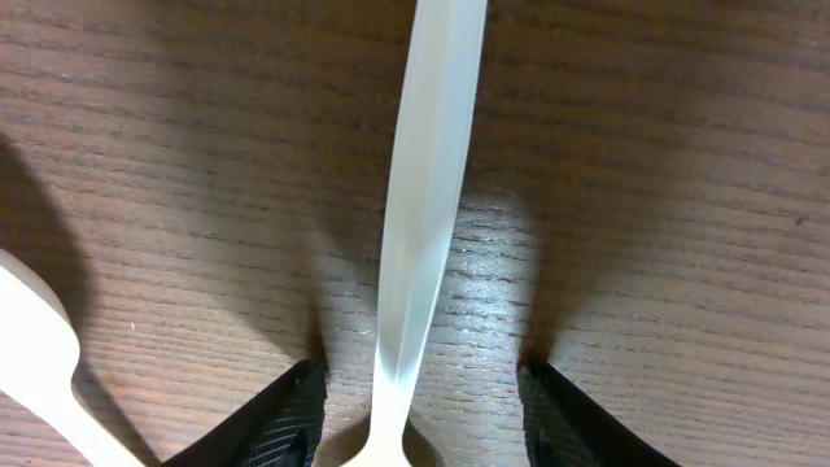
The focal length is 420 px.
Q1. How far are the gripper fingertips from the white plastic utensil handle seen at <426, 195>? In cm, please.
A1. 4.8 centimeters

